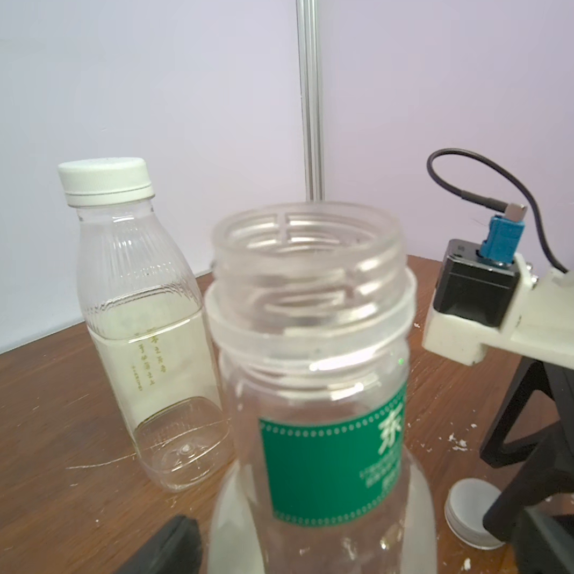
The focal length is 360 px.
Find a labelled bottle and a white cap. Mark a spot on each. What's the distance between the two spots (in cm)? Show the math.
Labelled bottle: at (140, 298), depth: about 20.1 cm
White cap: at (100, 181), depth: about 17.7 cm
Difference in the image plane: about 5.2 cm
Depth difference = 20.1 - 17.7 = 2.4 cm
Total distance = sqrt(difference in the image plane^2 + depth difference^2) = sqrt(5.2^2 + 2.4^2) = 5.7 cm
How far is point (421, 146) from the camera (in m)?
0.628
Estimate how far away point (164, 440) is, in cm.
23.8
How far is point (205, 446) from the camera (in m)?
0.259
